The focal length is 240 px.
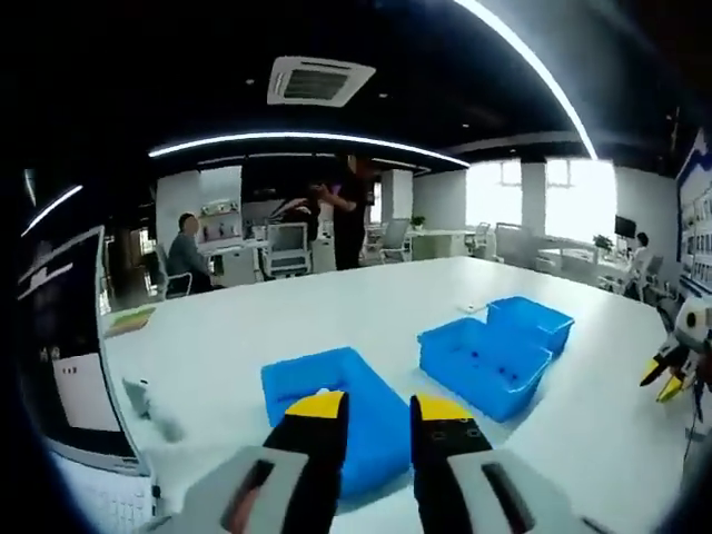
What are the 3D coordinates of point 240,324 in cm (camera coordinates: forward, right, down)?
(48.6, -31.1, 8.4)

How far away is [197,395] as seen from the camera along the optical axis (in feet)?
0.80

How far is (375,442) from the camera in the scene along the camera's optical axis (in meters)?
0.20

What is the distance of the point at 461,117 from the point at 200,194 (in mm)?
4156

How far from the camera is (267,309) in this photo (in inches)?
22.48

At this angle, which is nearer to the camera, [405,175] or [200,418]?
[200,418]

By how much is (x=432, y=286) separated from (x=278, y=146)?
4.40m

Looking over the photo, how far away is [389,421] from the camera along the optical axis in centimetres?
22.0

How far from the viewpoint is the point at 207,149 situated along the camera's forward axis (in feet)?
9.26

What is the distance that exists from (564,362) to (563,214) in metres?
4.72

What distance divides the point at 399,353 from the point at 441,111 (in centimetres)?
353.7

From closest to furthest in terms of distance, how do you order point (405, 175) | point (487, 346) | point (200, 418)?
point (200, 418) < point (487, 346) < point (405, 175)

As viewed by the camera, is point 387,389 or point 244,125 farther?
point 244,125

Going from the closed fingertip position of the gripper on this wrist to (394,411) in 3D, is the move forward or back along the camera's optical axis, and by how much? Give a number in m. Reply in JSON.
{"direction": "forward", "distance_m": 0.088}

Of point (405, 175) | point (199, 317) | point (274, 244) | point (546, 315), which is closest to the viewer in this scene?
point (546, 315)

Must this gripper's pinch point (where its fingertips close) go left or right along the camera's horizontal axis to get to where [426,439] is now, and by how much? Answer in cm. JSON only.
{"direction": "right", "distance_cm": 2.3}

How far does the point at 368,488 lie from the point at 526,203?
5258 millimetres

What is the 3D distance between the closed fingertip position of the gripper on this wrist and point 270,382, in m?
0.18

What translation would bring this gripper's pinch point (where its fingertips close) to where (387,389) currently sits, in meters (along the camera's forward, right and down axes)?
(0.098, 0.018, 0.052)

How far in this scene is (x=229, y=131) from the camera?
235.1 centimetres

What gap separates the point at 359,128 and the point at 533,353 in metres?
4.00

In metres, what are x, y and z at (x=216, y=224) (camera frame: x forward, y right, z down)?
(2.917, -2.404, -0.989)

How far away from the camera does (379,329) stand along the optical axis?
46.8cm

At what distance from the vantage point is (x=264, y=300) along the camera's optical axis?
642 millimetres

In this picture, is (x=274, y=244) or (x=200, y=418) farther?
(x=274, y=244)

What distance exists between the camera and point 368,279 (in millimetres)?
846

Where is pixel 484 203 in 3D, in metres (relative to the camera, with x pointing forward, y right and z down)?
(4.596, 2.509, -1.922)
